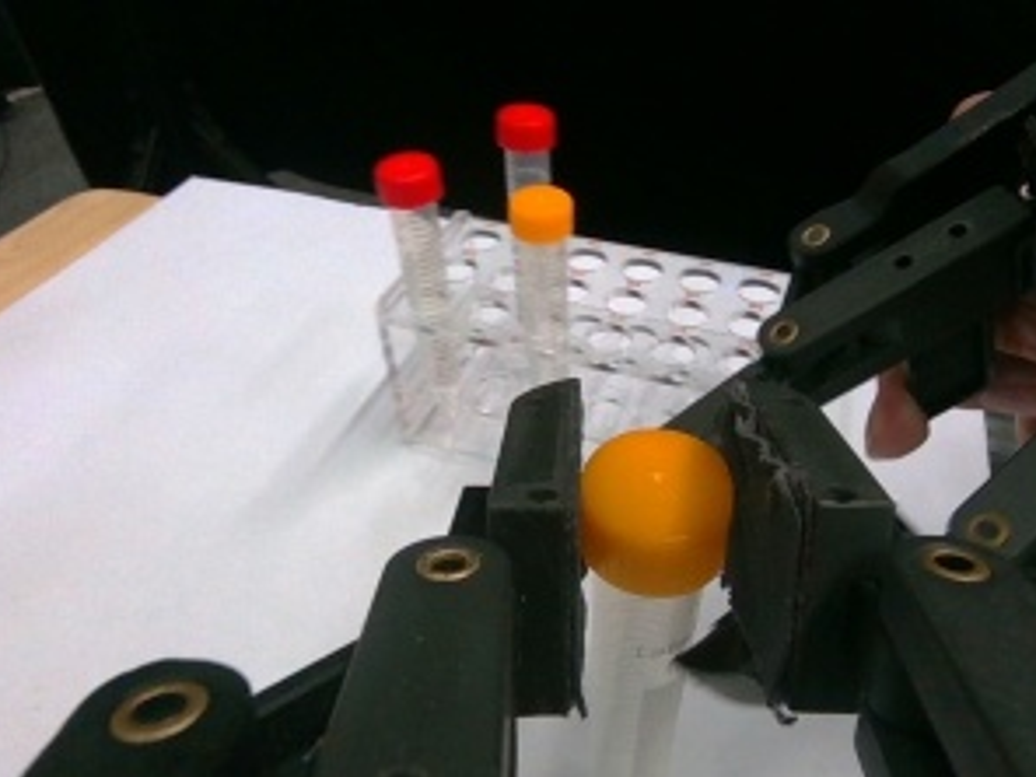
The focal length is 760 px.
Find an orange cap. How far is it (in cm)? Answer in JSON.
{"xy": [652, 484], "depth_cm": 8.9}
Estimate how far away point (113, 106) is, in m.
1.23
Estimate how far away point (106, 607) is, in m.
0.28
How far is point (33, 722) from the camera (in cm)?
24.5
